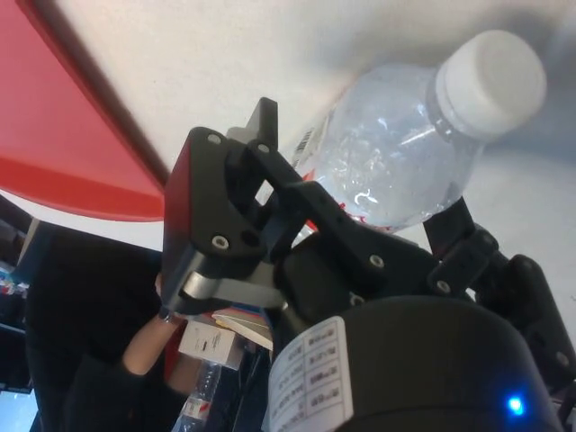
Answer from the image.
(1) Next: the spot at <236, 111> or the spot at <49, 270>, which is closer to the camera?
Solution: the spot at <236, 111>
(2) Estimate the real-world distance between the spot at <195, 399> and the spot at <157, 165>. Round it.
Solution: around 1.2 meters
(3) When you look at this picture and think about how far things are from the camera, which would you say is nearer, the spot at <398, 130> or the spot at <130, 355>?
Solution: the spot at <398, 130>
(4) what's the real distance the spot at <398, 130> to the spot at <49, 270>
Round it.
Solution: around 1.7 meters
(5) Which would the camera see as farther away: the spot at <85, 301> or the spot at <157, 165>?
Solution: the spot at <85, 301>
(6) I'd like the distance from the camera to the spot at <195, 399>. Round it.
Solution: around 1.5 meters
